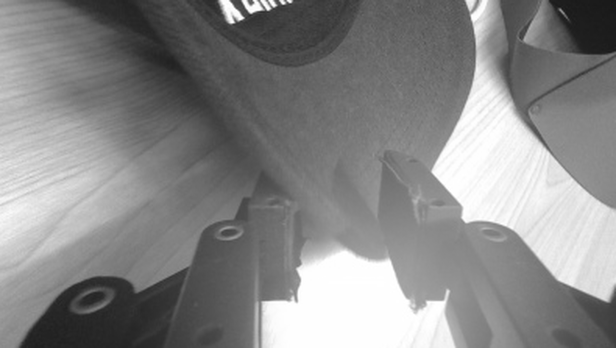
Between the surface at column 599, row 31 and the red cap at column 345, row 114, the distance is 28.0 cm.
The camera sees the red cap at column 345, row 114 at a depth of 13.2 cm.
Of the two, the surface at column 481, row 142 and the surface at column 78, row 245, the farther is the surface at column 481, row 142.
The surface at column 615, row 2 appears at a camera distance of 25.2 cm.
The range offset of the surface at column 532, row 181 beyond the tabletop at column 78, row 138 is 9.9 cm.
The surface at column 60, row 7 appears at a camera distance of 11.1 cm.
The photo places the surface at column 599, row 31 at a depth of 27.2 cm.
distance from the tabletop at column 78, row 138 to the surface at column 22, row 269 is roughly 3.9 cm
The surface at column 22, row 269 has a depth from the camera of 8.8 cm.
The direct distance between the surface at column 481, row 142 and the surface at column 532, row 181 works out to 4.5 cm.
